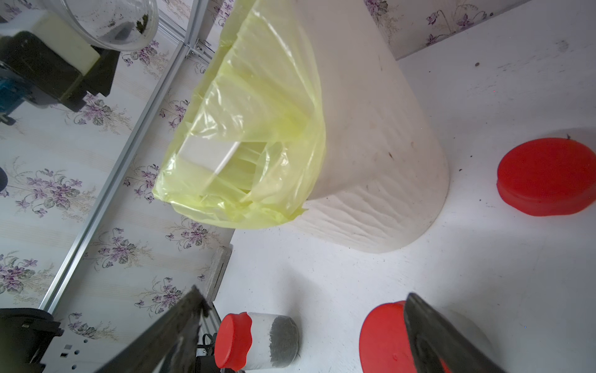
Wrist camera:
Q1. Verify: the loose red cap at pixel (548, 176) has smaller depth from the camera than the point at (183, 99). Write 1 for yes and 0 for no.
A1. 1

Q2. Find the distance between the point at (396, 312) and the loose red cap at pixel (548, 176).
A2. 19.3 centimeters

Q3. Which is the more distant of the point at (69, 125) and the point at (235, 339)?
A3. the point at (69, 125)

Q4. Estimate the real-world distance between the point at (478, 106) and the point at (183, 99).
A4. 79.9 centimeters

